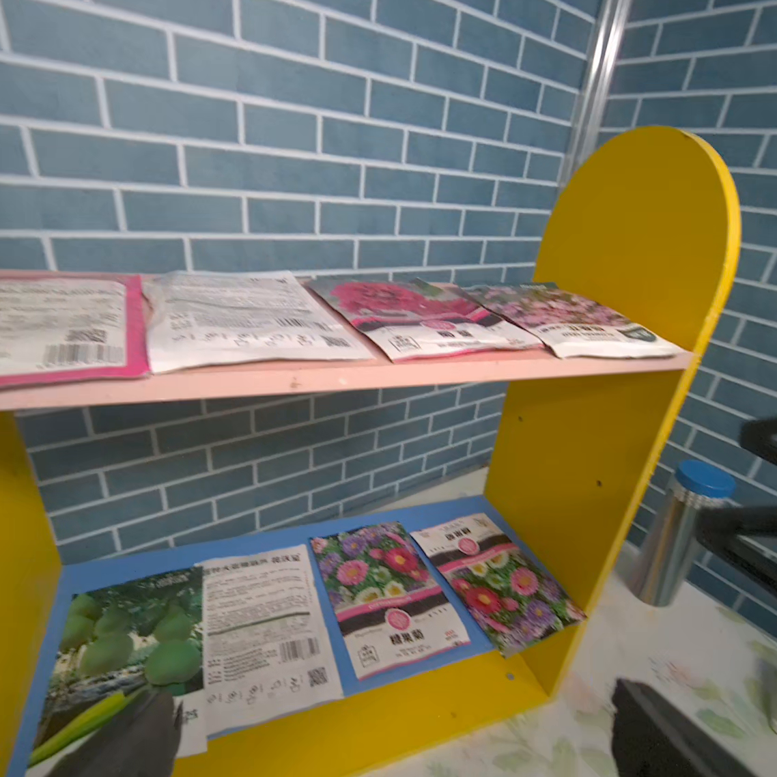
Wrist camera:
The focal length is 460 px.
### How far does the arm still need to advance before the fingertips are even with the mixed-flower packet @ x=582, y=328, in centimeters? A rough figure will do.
26

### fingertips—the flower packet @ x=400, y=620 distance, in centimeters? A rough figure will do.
36

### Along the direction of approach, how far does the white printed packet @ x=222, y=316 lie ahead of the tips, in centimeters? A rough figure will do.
20

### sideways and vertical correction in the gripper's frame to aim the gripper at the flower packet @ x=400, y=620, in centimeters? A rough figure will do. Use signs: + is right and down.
[1, 26]

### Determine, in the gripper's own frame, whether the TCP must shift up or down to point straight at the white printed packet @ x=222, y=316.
up

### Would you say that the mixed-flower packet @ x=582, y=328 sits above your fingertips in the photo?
yes

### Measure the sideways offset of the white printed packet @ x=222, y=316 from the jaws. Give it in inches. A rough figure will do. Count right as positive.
-4

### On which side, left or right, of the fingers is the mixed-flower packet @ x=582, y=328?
right

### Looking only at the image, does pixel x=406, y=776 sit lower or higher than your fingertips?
lower

